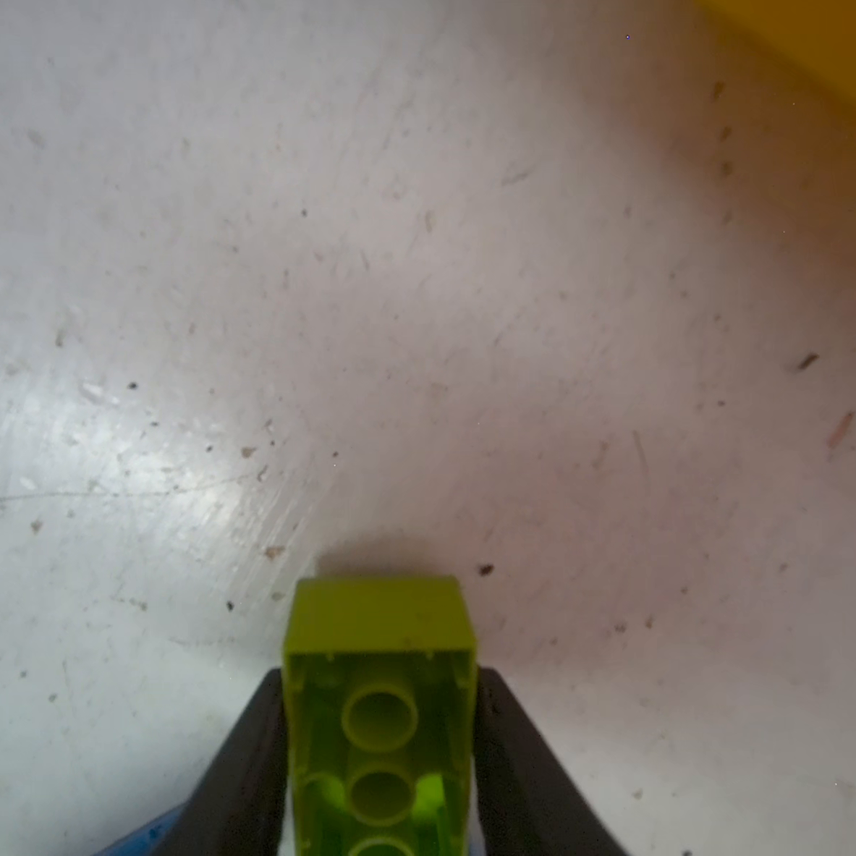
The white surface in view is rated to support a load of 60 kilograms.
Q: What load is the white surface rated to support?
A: The white surface is rated to support a load of 60 kilograms.
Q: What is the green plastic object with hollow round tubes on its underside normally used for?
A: It is normally used for building toy structures by interlocking it with other bricks.
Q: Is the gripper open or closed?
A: Closed around a green brick
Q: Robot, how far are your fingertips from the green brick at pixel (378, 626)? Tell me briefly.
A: 1.9 centimeters.
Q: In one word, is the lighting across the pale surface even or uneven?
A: Uneven
